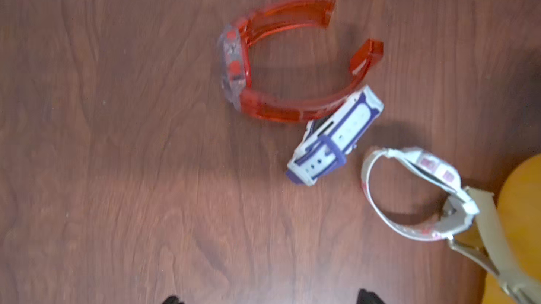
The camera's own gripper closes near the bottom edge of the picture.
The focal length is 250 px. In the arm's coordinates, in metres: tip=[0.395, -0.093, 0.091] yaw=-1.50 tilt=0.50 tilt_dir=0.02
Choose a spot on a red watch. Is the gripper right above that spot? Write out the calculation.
Red watch: pixel (307, 11)
Going straight down, the gripper lands at: (271, 237)
Gap right in the picture ≈ 0.024 m
Gap up in the picture ≈ 0.145 m
Picture right, in the arm's axes = (cos(yaw), sin(yaw)) = (cos(-1.50), sin(-1.50)) = (0.071, -0.997)
Picture up, in the arm's axes = (-sin(yaw), cos(yaw)) = (0.997, 0.071)
Move = gap right · picture right + gap up · picture up = 0.024 · (0.071, -0.997) + 0.145 · (0.997, 0.071) = (0.146, -0.014) m
New position = tip + move = (0.395, -0.093) + (0.146, -0.014) = (0.541, -0.107) m
Distance to move = √(0.146² + (-0.014)²) = 0.147 m
Lined up (within 0.02 m)? 0.147 ≥ 0.02, so no
